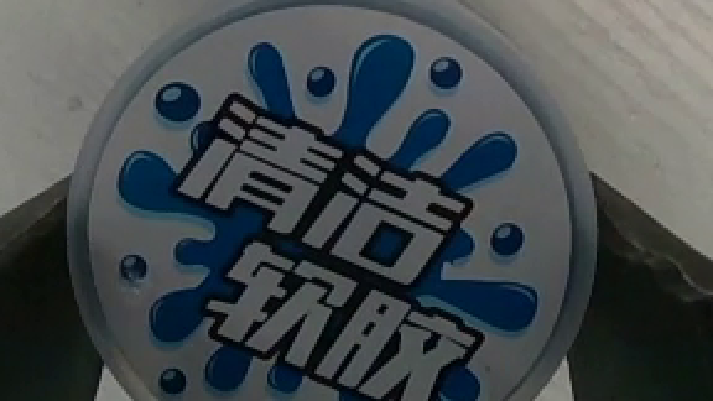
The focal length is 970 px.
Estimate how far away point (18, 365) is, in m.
0.086
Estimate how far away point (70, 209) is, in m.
0.114
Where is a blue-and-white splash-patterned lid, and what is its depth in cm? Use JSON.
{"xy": [335, 204], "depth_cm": 11.3}
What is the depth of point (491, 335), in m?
0.116
